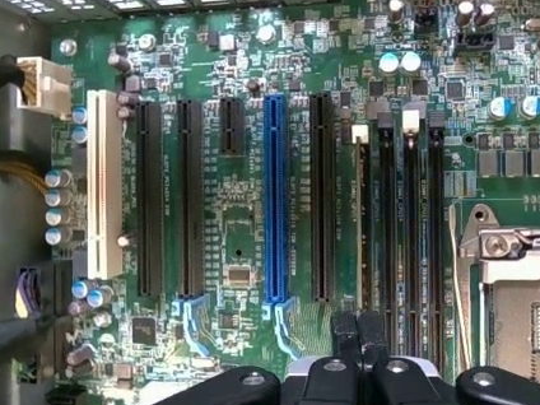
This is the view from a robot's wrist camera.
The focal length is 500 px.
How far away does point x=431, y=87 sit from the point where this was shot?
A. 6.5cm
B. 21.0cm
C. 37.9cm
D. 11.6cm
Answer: B
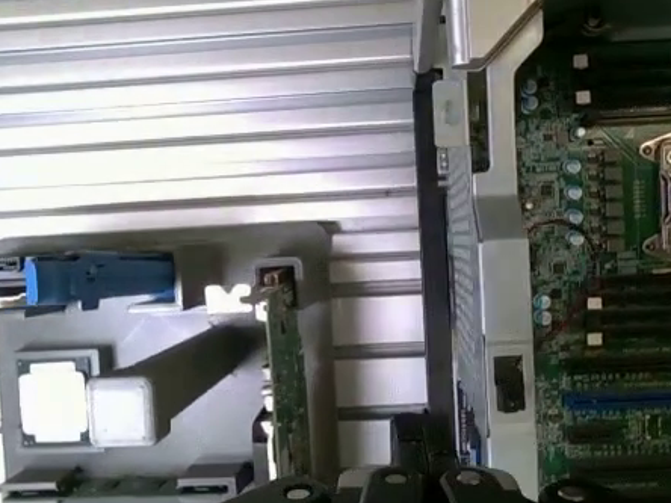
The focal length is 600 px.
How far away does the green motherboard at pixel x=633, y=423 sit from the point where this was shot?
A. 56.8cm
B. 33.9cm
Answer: B
